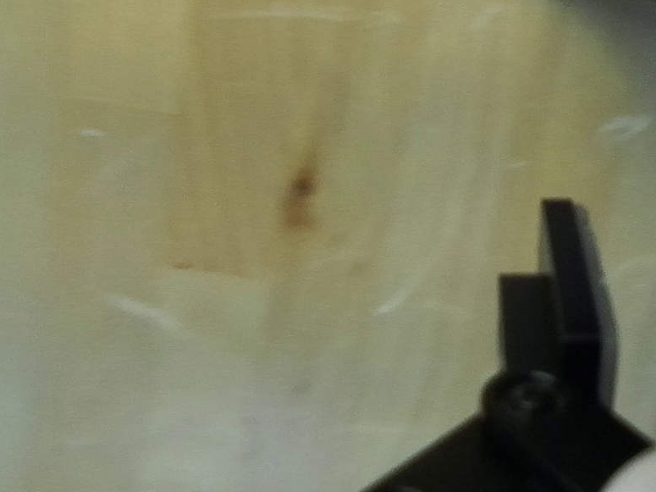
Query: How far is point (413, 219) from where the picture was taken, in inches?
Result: 9.3 in from the camera.
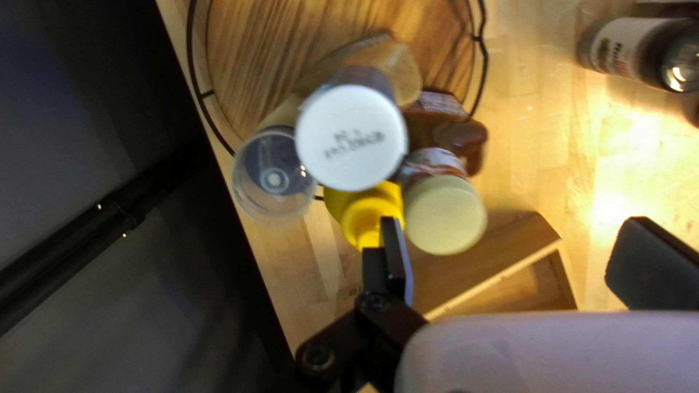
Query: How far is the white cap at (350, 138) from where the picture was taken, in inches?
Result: 5.6 in from the camera.
